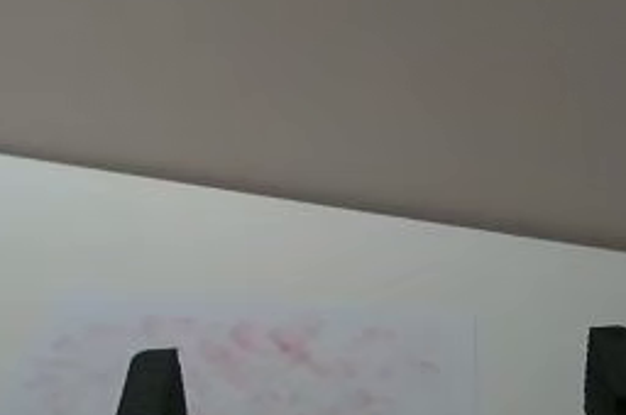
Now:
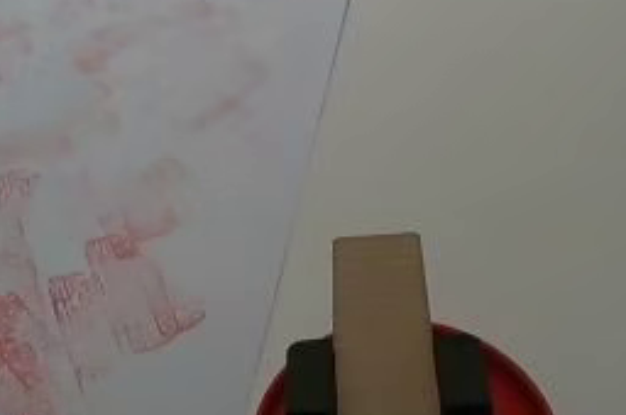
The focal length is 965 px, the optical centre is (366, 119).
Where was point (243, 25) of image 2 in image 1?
[398, 412]
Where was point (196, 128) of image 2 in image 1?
out of view
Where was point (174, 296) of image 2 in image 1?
out of view
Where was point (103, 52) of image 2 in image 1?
out of view
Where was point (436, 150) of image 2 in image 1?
out of view
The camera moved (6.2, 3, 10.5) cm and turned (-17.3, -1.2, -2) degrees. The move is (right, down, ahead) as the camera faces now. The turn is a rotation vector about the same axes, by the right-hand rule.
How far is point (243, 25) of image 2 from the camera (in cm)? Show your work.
Same point in image 1: (398, 412)
Lens distortion: small
Corrected for the turn = (398, 412) rotated by (17.3, 1.2, 2) degrees = (412, 113)
Parallax in x = 412 - 243 = 169 px
Pixels from centre = 412 - 366 = 46 px
Depth = (focal length · move right - pixels from centre · move ahead) / parallax = (965 · 6.2 - 46 · 10.5) / 169 = (5983 - 483) / 169 = 5500 / 169 = 32.5 cm
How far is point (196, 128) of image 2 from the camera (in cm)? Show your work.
Same point in image 1: out of view, so can't triangulate
Estimated depth ≈ 28.3 cm
